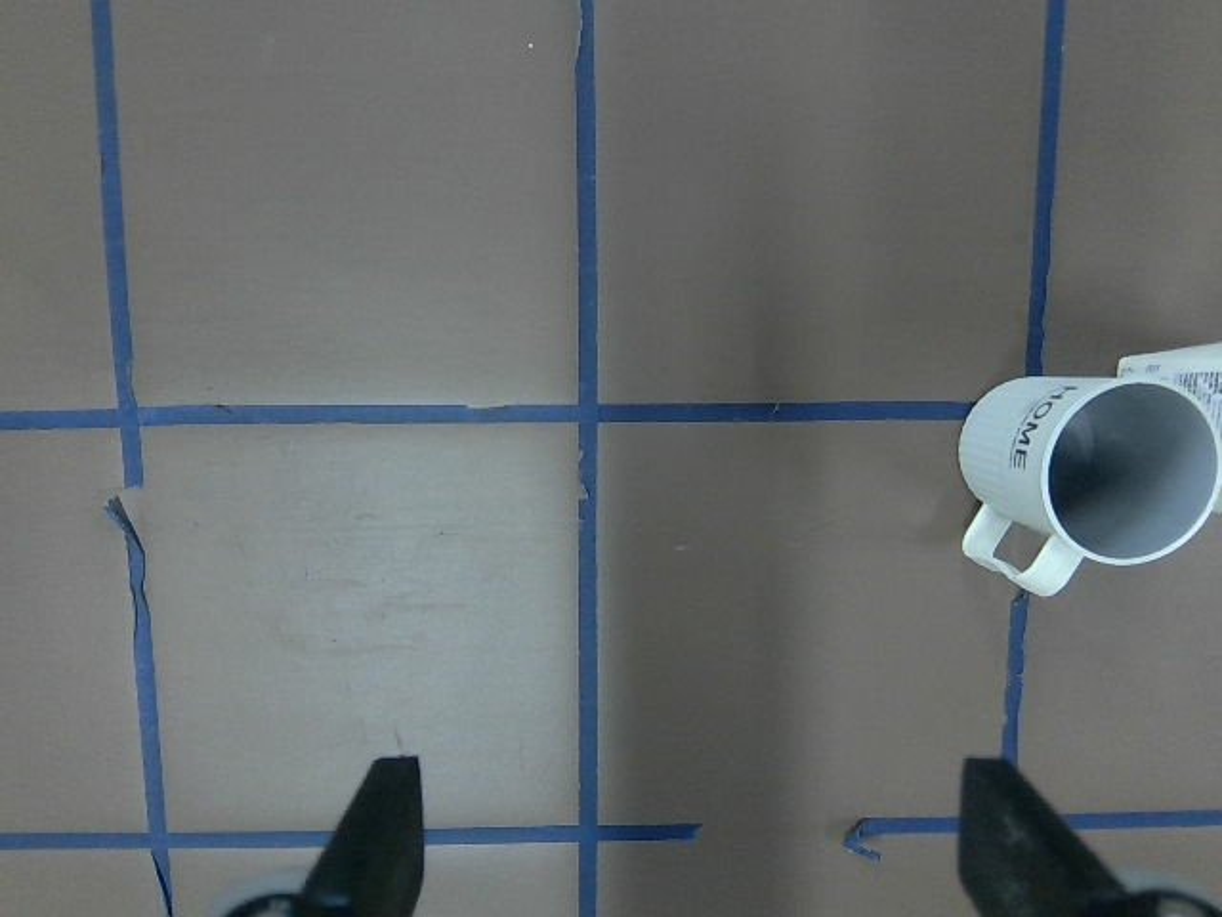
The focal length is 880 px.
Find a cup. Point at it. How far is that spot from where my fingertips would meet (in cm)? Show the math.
Where the fingertips would meet: at (684, 778), depth ≈ 16.0 cm
Cup: at (1104, 467), depth ≈ 46.1 cm
Ahead = object depth − fingertip depth = 46.1 − 16.0 = 30.1 cm
Right of the fingertips ≈ 24.1 cm
Down from the fingertips ≈ -5.3 cm
Distance = √(ahead² + right² + down²) = √(30.1² + 24.1² + (-5.3)²) = 38.9 cm
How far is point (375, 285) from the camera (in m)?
0.454
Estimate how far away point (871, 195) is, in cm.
45.7
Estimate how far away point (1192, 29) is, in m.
0.452
